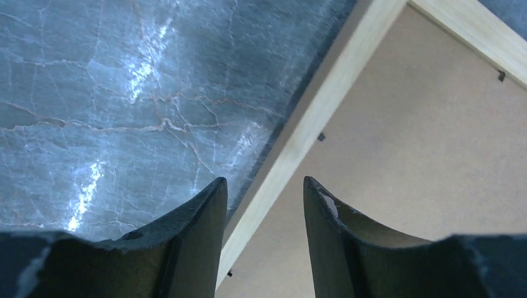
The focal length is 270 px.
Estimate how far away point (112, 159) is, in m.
0.16
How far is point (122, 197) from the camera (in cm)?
18.1
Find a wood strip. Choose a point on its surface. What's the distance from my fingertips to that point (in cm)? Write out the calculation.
Where the fingertips would meet: at (264, 183), depth ≈ 14.9 cm
Wood strip: at (372, 18), depth ≈ 12.5 cm
Forward = object depth - fingertip depth = 12.5 - 14.9 = -2.4 cm
Right of the fingertips ≈ 5.1 cm
Down from the fingertips ≈ -8.0 cm
Distance = sqrt(forward^2 + right^2 + down^2) = sqrt((-2.4)^2 + 5.1^2 + (-8.0)^2) = 9.8 cm
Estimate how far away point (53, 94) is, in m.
0.14
